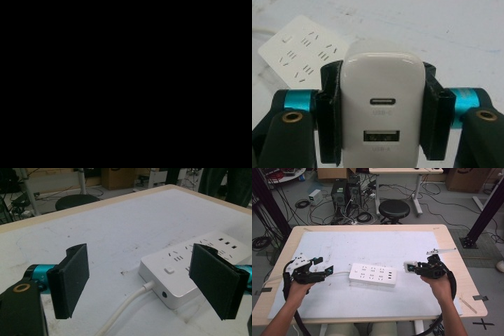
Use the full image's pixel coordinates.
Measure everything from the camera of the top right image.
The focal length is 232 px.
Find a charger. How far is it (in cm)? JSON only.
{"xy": [384, 115], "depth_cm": 9.6}
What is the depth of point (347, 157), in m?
0.10
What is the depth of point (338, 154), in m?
0.10
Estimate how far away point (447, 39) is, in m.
0.27
